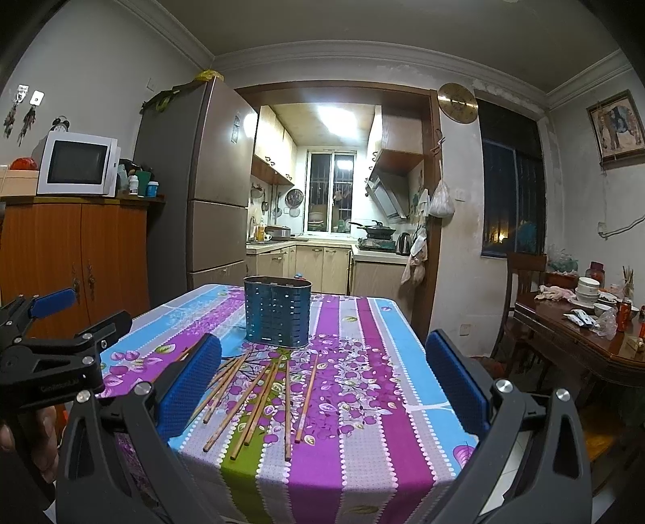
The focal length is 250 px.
Tell me the distance between the chair at x=524, y=282 and the holder at x=277, y=311.
(A) 1.96 metres
(B) 1.23 metres
Answer: (A) 1.96 metres
Measured from the camera, is the holder at x=277, y=311 farther than the spot at x=435, y=201?
(A) Yes
(B) No
Answer: (B) No
When you look at this photo, can you tell me which of the two, the spot at x=321, y=250 or the chair at x=524, y=282, is positioned farther away from the camera that took it?
(A) the chair at x=524, y=282
(B) the spot at x=321, y=250
Answer: (B) the spot at x=321, y=250
The spot at x=311, y=130 from the spot at x=426, y=173, distance?
(A) 3.74 metres
(B) 2.00 metres
Answer: (B) 2.00 metres
the spot at x=311, y=130 vs the spot at x=413, y=72, which is further away
(A) the spot at x=311, y=130
(B) the spot at x=413, y=72
Answer: (A) the spot at x=311, y=130
At what distance from the camera does the spot at x=176, y=273 appear?
(A) 1.09 metres
(B) 1.66 metres
(C) 0.72 metres
Answer: (A) 1.09 metres
